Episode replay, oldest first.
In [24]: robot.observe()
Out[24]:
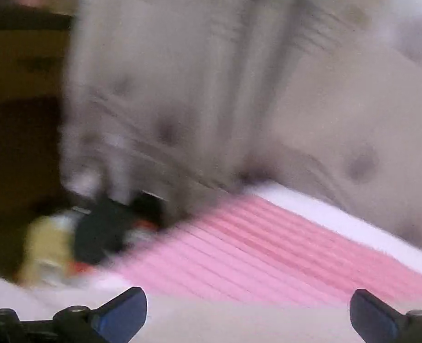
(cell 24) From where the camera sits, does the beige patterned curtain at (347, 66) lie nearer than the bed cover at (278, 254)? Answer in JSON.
{"result": false}

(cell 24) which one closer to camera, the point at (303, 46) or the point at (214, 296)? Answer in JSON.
{"result": "point at (214, 296)"}

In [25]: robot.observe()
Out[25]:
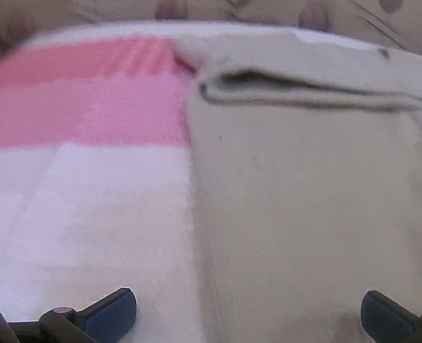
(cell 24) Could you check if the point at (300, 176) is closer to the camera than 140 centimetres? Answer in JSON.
{"result": true}

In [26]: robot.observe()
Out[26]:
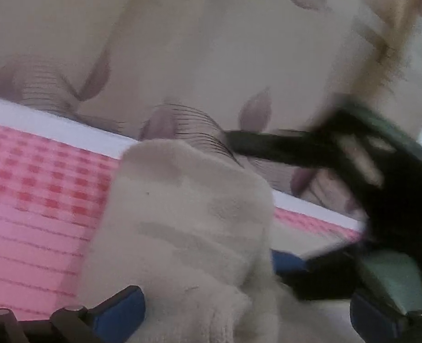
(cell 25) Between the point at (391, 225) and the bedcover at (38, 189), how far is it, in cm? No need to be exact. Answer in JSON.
{"result_cm": 23}

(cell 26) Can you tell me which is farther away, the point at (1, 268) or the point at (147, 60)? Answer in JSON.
{"result": "point at (147, 60)"}

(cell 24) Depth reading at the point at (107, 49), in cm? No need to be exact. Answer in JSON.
{"result_cm": 73}

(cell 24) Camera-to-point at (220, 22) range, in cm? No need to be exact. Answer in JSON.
{"result_cm": 56}

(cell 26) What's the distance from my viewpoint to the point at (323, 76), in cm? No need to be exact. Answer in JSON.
{"result_cm": 54}

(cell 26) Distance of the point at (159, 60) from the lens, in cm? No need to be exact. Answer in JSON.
{"result_cm": 46}

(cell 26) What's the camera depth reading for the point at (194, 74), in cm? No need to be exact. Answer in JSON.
{"result_cm": 49}

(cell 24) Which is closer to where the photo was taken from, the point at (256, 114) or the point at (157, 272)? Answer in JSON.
{"result": "point at (157, 272)"}

